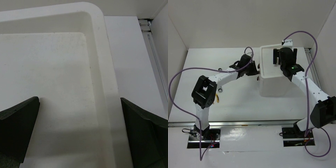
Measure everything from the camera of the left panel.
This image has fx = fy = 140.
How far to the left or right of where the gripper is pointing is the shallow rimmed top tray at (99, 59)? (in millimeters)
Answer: 22 mm to the right.
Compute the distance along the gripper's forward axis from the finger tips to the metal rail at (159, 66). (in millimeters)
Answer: 283 mm.
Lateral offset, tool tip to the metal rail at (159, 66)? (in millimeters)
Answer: 278 mm to the right.
